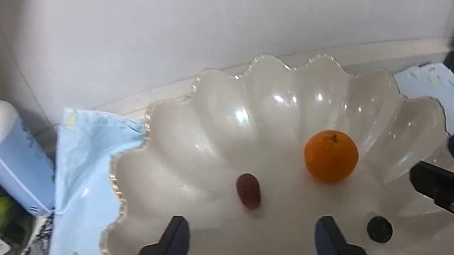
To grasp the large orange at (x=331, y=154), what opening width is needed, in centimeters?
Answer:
4.6 centimeters
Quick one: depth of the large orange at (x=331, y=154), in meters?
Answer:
0.210 meters
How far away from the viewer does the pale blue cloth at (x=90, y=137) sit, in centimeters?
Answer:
22.8 centimeters
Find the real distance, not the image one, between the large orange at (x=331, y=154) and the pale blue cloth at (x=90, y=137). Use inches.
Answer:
8.9 inches
